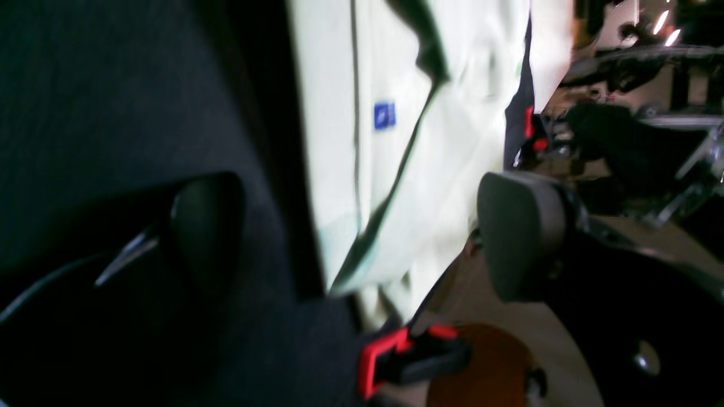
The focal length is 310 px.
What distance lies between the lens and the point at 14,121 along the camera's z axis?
0.191 ft
